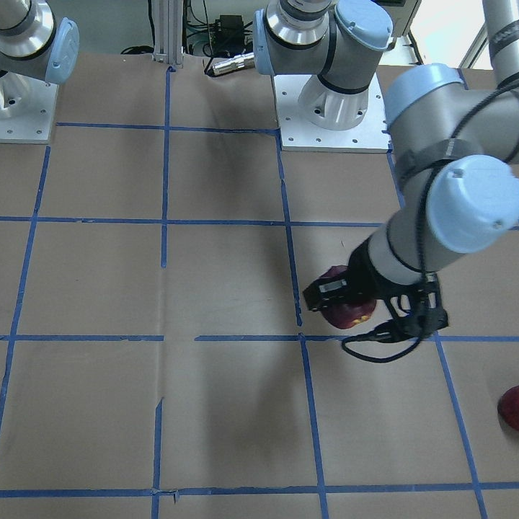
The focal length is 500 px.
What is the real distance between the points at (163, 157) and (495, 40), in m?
0.65
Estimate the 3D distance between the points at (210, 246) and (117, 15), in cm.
181.9
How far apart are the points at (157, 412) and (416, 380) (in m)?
0.43
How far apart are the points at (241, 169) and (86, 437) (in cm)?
59.8
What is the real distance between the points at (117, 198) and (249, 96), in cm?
40.7
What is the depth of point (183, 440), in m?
0.77
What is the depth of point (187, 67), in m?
1.19
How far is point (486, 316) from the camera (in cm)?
90.2
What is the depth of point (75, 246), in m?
0.94
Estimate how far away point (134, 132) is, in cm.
108.5
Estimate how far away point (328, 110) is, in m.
1.07
